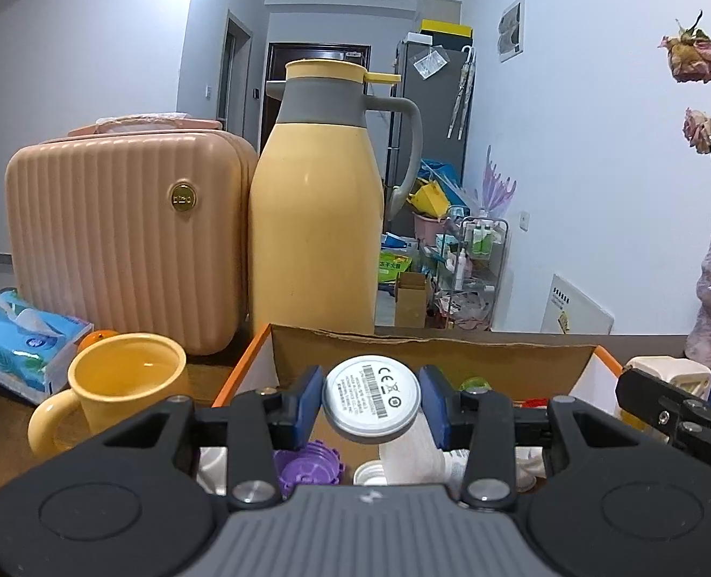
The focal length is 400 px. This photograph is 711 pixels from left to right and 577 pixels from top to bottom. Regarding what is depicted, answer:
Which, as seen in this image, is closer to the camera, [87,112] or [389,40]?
[87,112]

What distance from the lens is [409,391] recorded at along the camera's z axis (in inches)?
5.55

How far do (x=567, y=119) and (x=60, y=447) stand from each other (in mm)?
1667

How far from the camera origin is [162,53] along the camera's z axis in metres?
2.06

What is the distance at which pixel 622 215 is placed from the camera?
0.98 m

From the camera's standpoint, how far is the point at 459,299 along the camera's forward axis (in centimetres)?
205.6

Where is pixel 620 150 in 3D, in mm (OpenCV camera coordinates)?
(799, -414, 971)

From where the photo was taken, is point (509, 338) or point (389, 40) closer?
point (509, 338)

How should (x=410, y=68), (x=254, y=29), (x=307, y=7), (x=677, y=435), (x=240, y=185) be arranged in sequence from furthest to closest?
(x=307, y=7), (x=254, y=29), (x=410, y=68), (x=240, y=185), (x=677, y=435)

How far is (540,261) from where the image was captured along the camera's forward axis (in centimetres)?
154.2

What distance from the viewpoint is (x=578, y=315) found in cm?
118.9

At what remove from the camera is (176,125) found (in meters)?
0.39

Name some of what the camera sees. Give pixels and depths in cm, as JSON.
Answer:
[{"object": "yellow thermos jug", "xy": [320, 217], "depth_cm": 35.5}, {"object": "cardboard box", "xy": [431, 346], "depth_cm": 35.5}, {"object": "round white disc", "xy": [371, 396], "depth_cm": 14.0}, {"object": "peach hard case", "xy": [122, 239], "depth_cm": 34.7}, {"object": "white cap", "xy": [371, 474], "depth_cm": 25.9}, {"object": "purple ribbed cap", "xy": [305, 465], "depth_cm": 26.3}]

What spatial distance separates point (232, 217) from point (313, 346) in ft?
0.46

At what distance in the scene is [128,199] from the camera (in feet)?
1.09

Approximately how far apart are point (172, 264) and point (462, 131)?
2761 mm

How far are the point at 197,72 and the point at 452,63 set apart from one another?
1.84 meters

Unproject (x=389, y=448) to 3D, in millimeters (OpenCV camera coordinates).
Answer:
(22, 108, 255)
